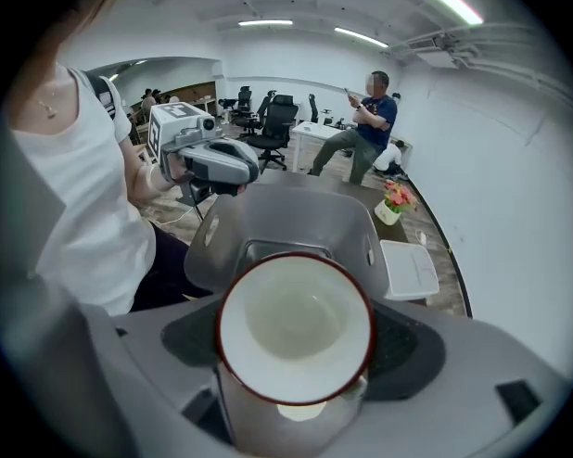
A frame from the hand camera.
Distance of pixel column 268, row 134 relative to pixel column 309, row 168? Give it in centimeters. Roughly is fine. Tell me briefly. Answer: The distance from pixel column 309, row 168 to pixel column 268, row 134 is 91 cm.
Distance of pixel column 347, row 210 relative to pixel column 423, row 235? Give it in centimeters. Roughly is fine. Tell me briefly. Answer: The distance from pixel column 423, row 235 to pixel column 347, row 210 is 225 cm.
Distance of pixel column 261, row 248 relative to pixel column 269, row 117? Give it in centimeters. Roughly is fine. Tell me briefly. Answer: The distance from pixel column 269, row 117 to pixel column 261, row 248 is 240 cm.
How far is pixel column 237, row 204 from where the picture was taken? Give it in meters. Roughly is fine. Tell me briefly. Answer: Pixel column 237, row 204 sits 0.38 m from the camera.
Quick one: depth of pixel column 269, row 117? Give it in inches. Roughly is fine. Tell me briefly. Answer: Pixel column 269, row 117 appears at a camera distance of 76 in.
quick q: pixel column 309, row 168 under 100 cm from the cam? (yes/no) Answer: No
